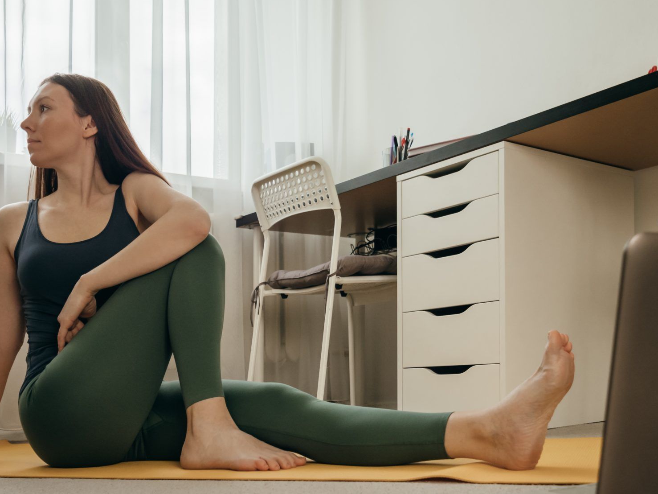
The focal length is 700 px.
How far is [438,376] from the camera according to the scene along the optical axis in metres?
1.85

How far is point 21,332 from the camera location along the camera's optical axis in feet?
4.58

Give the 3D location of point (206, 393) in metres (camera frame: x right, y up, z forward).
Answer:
(-0.21, -0.25, 1.17)

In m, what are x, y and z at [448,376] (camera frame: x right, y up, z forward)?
(0.31, -0.33, 1.82)

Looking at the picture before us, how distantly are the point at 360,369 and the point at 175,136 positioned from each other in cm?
115

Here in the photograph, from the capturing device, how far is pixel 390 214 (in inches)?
104

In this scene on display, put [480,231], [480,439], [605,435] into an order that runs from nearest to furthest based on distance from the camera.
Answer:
[605,435] → [480,439] → [480,231]

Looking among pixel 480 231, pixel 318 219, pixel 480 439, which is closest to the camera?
pixel 480 439

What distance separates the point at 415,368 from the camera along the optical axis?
1.93 metres

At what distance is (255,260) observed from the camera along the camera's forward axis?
2.64 meters

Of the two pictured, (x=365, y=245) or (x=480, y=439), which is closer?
(x=480, y=439)

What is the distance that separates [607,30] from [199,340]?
1.84 m

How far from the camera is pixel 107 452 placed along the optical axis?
1209mm

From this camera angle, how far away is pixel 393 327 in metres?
3.00

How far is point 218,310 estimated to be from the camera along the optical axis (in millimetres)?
1238

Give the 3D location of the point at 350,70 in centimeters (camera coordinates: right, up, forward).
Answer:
(10, 82, 329)

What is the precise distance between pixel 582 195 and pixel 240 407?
4.04 feet

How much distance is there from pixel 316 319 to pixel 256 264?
0.37 meters

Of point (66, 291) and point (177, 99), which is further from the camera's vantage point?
point (177, 99)

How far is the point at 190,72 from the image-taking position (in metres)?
2.67

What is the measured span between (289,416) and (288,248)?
1.67 metres

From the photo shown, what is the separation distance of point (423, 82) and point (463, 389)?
1680 millimetres

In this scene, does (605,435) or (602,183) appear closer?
(605,435)
